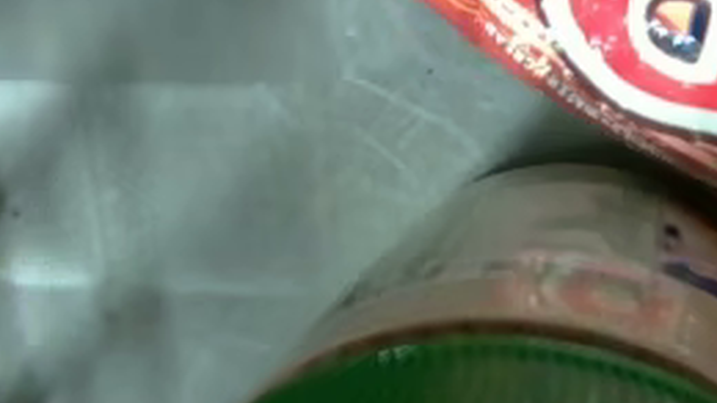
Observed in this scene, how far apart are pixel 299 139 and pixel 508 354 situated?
0.07 meters

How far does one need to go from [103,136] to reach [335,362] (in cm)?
8.5

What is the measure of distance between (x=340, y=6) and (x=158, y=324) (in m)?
0.06

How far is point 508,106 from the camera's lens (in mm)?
122

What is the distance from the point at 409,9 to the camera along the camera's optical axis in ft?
0.40

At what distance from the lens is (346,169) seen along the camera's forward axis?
13.3 centimetres

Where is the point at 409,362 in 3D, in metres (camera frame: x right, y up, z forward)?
(0.004, -0.012, 0.066)

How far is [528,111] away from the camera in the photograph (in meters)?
0.12

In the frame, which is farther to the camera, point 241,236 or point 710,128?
point 241,236

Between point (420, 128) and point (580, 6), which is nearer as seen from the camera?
point (580, 6)

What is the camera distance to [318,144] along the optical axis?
0.437ft

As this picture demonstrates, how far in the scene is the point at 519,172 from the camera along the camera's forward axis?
0.391 feet

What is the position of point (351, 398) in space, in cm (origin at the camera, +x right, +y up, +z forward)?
(0.0, -1.4, 6.4)

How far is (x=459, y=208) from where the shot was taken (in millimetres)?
112

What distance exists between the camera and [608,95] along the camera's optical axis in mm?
100

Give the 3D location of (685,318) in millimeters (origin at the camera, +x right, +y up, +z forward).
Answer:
(27, -10, 72)

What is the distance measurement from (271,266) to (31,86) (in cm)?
4.5

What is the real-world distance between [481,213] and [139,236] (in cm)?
6.6

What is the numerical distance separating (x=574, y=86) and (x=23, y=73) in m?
0.09

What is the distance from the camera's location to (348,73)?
129mm
